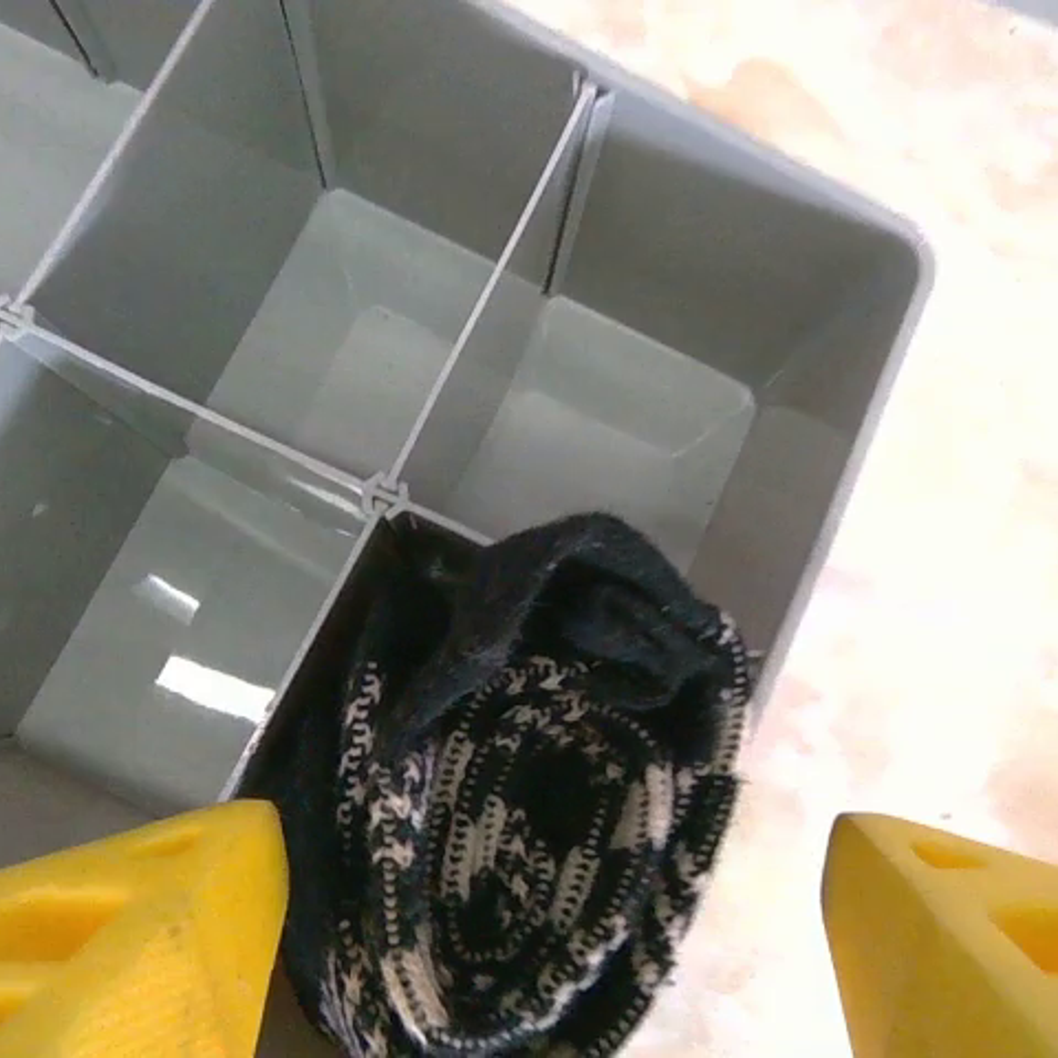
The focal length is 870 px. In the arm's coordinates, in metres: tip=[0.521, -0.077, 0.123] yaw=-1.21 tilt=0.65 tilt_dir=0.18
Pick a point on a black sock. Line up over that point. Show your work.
Black sock: pixel (523, 816)
Going straight down, the gripper lands at: (532, 823)
Gap right in the picture ≈ -0.001 m
Gap up in the picture ≈ 0.000 m
Picture right, in the arm's axes = (cos(yaw), sin(yaw)) = (cos(-1.21), sin(-1.21)) = (0.353, -0.936)
Picture up, in the arm's axes = (-sin(yaw), cos(yaw)) = (0.936, 0.353)
Move = gap right × picture right + gap up × picture up = -0.001 × (0.353, -0.936) + 0.000 × (0.936, 0.353) = (0.000, 0.001) m
New position = tip + move = (0.521, -0.077) + (0.000, 0.001) = (0.521, -0.076) m
Distance to move = √(0.000² + 0.001²) = 0.001 m
Lined up to begin with (within 0.02 m)? 0.001 < 0.02, so yes
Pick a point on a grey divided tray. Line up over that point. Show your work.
Grey divided tray: pixel (832, 419)
Going straight down, the gripper lands at: (532, 823)
Gap right in the picture ≈ 0.053 m
Gap up in the picture ≈ 0.064 m
Picture right, in the arm's axes = (cos(yaw), sin(yaw)) = (cos(-1.21), sin(-1.21)) = (0.353, -0.936)
Picture up, in the arm's axes = (-sin(yaw), cos(yaw)) = (0.936, 0.353)
Move = gap right × picture right + gap up × picture up = 0.053 × (0.353, -0.936) + 0.064 × (0.936, 0.353) = (0.079, -0.027) m
New position = tip + move = (0.521, -0.077) + (0.079, -0.027) = (0.600, -0.104) m
Distance to move = √(0.079² + (-0.027)²) = 0.083 m
Lined up to begin with (within 0.02 m)? 0.083 ≥ 0.02, so no
